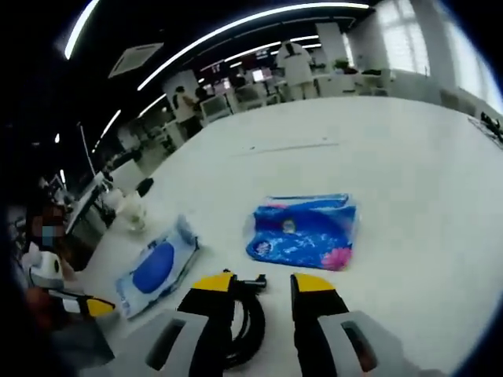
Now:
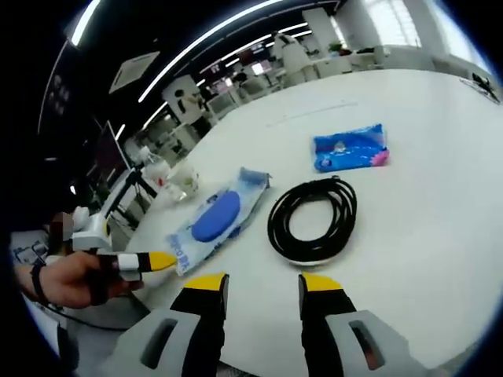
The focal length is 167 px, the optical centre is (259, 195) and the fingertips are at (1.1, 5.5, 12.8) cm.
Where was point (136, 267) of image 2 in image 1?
[78, 312]
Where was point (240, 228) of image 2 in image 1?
[170, 289]
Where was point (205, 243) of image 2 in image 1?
[143, 294]
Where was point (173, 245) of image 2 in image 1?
[117, 290]
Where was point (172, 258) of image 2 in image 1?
[109, 307]
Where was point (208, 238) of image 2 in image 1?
[145, 290]
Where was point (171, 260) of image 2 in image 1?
[109, 308]
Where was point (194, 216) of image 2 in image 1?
[136, 261]
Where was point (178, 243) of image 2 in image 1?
[121, 289]
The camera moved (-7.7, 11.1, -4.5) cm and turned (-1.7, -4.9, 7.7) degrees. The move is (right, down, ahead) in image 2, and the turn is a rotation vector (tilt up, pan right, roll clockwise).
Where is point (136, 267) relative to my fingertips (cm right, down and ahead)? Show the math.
Match in image 1: (78, 312)
Lens distortion: too large to triangulate
Depth ≈ 16.6 cm
Right of the camera ≈ -16.8 cm
Down from the camera ≈ 9.8 cm
Offset = (right, down, depth) − fingertips = (-16.8, 9.8, 16.6) − (1.1, 5.5, 12.8) = (-17.9, 4.3, 3.8) cm
Between the fingers? no
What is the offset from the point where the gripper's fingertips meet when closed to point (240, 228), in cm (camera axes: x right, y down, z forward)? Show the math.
Match in image 1: (170, 289)
Lens distortion: too large to triangulate
Depth ≈ 24.7 cm
Right of the camera = (x − centre x) × depth ÷ focal length = (240 − 259) × 24.7 ÷ 167 = -2.8 cm
Down from the camera = (y − centre y) × depth ÷ focal length = (228 − 195) × 24.7 ÷ 167 = 4.9 cm
Offset = (right, down, depth) − fingertips = (-2.8, 4.9, 24.7) − (1.1, 5.5, 12.8) = (-3.9, -0.6, 11.9) cm
Between the fingers? no
